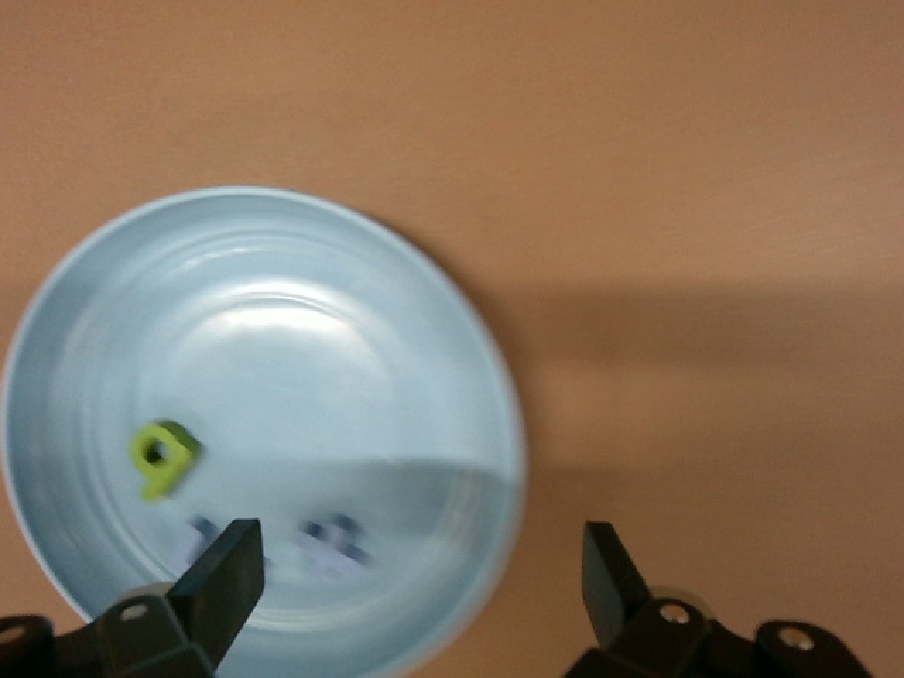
Question: Which way should the yellow-green letter at (163,455) slide to get closer to the centre of the photo, left or right?
Answer: right

Question: If the robot's rightward approach in the camera view was meant to end in line with the yellow-green letter at (163,455), which error did it make, overshot or stopped short?
Answer: overshot

